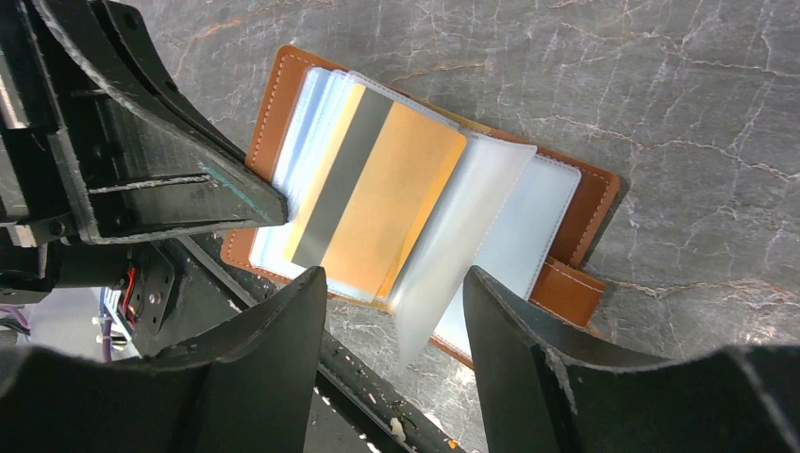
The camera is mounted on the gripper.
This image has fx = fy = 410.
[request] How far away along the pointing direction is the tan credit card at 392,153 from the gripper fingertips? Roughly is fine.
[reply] 2 inches in the pointing direction.
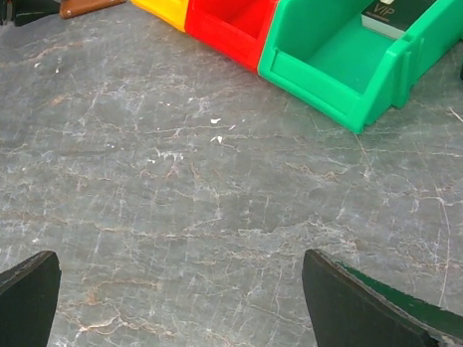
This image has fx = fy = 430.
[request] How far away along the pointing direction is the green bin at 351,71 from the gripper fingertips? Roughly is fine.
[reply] 11 inches in the pointing direction.
